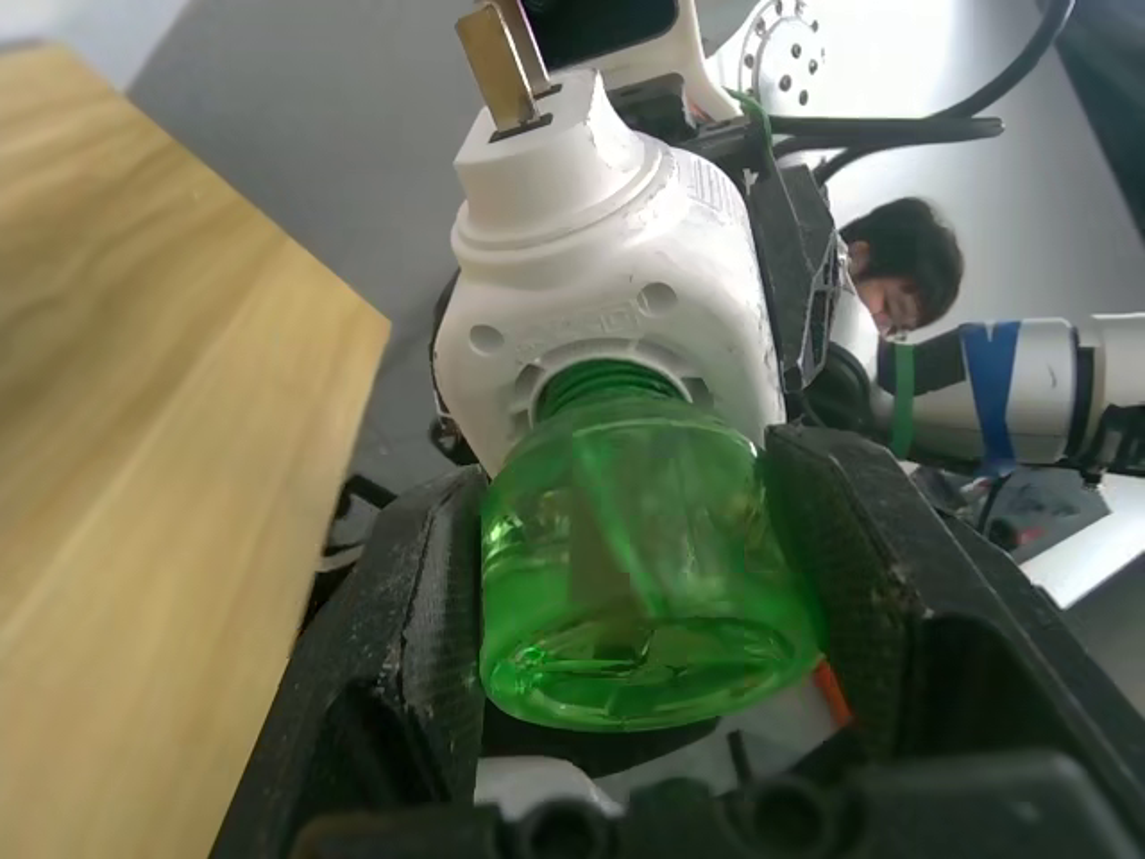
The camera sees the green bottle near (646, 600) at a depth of seventy-nine millimetres.
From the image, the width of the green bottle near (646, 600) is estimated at thirty-seven millimetres.
